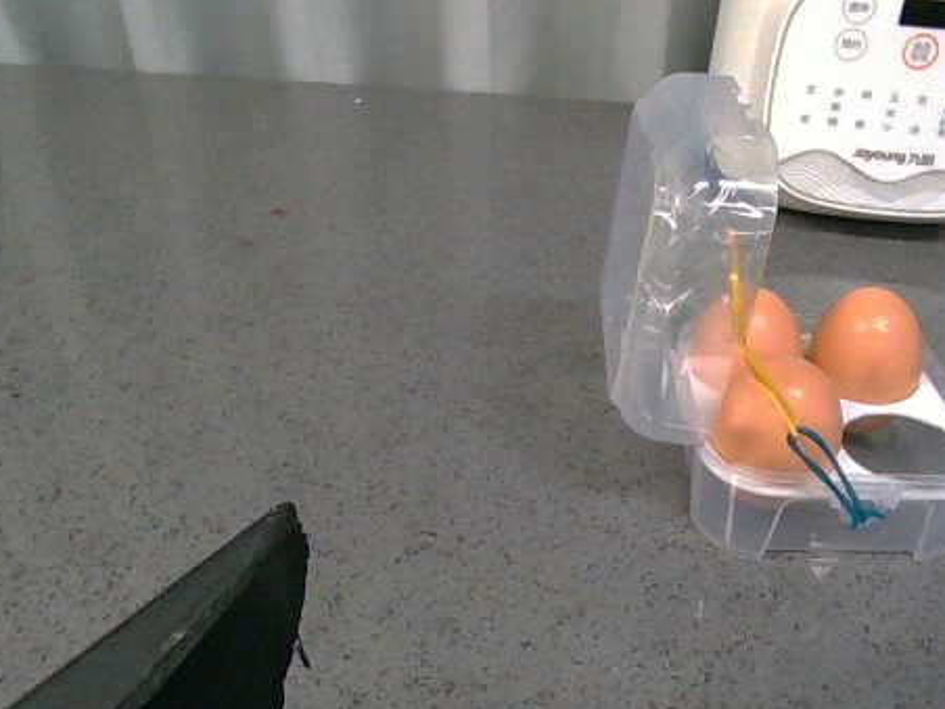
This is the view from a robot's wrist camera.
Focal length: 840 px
Question: Say how far the tool tip is from the box located at x=699, y=191. Reply in plain English.
Answer: Straight-line range from the fingertips to the box located at x=699, y=191: 13.9cm.

Question: Give me the depth of the egg located at x=749, y=431. Reply in plain English.
Answer: The egg located at x=749, y=431 sits 26.1cm from the camera.

Question: In which direction and by how much should the end effector translate sideways to align with the egg located at x=749, y=431? Reply in plain English.
Answer: The sideways correction needed to align the end effector with the egg located at x=749, y=431 is 4.8cm right.

